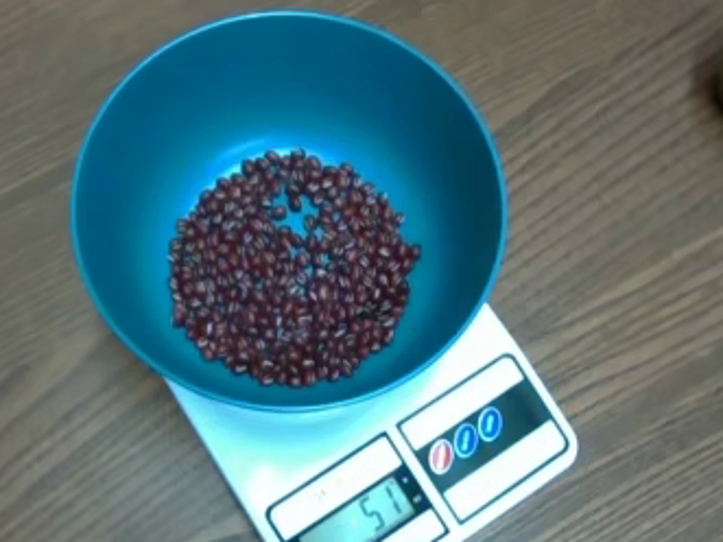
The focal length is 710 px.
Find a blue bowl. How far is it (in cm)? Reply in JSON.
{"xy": [285, 81], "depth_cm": 32.0}
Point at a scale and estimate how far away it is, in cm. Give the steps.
Location: (372, 479)
Edges: (246, 511), (515, 343)
Size in pixels = √((515 − 246)² + (511 − 343)²) = 317 px
Actual size ≈ 15.2 cm
Depth = focal length × actual size / size in pixels = 710 × 15.2 / 317 = 34.0 cm
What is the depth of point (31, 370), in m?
0.355
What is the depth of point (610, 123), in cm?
40.8
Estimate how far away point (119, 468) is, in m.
0.345
